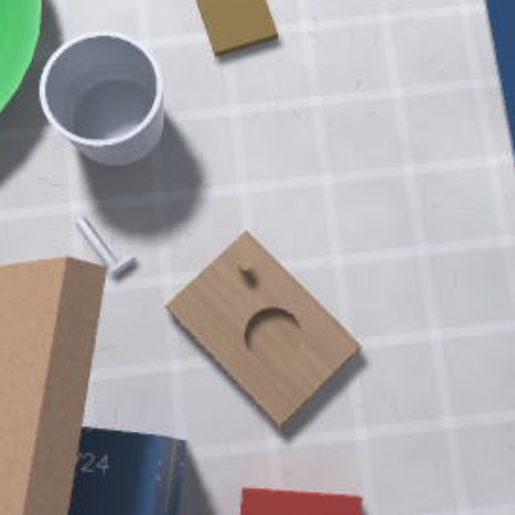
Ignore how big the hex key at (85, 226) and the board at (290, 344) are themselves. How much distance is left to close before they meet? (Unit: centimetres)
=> 2.7
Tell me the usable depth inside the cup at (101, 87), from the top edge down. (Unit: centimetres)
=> 4.0
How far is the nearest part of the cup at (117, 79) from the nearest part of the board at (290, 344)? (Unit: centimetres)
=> 6.4
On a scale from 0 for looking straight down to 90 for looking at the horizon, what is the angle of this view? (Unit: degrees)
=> 13
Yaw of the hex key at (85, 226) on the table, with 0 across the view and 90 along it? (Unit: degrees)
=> 53
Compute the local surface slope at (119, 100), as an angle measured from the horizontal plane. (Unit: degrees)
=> 0
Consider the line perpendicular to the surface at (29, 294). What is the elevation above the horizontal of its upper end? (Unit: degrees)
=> 46
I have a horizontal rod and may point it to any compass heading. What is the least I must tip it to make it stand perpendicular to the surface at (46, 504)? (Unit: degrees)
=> 44
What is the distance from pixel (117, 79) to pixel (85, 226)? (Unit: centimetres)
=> 7.9
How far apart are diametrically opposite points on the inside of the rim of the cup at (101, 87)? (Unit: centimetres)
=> 5.2
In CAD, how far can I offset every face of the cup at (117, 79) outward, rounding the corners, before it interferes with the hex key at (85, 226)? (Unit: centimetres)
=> 2.9
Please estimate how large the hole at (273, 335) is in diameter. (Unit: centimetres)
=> 2.7
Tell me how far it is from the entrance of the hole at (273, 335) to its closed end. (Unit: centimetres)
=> 0.5
